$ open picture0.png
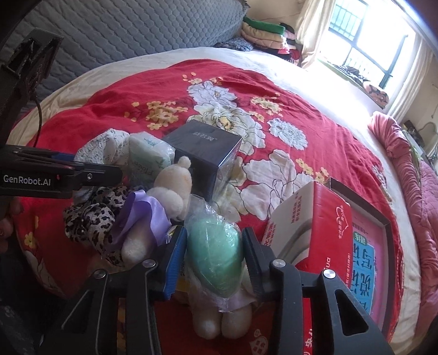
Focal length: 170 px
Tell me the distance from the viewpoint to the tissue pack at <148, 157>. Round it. Roughly 15 cm.
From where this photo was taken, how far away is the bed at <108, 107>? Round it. The camera is 28 cm from the bed at <108, 107>.
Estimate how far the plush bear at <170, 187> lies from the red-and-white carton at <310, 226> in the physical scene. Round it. Approximately 11 cm.
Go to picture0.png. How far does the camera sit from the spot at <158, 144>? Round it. Around 15 cm.
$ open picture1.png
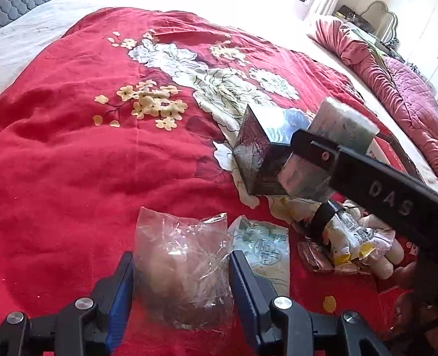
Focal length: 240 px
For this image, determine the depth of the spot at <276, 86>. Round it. 45 cm or so.
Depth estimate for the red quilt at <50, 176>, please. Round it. Depth: 17 cm.
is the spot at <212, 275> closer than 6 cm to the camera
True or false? false
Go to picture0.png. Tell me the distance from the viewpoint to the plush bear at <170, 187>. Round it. It's 13 cm away.
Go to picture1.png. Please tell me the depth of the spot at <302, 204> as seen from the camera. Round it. Depth: 24 cm.
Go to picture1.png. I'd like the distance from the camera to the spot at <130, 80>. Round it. Somewhere near 30 cm.
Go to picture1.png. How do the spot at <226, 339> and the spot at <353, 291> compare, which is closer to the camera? That's the spot at <226, 339>.
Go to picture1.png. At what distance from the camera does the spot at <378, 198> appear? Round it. It's 8 cm away.
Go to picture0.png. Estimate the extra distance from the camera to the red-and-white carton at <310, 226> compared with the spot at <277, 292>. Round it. Around 5 cm, I think.
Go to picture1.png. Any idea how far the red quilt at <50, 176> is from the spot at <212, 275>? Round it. Just about 16 cm.
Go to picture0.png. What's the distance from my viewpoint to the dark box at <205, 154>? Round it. Depth: 17 cm.
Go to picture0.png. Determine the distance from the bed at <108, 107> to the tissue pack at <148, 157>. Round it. Close to 25 cm.
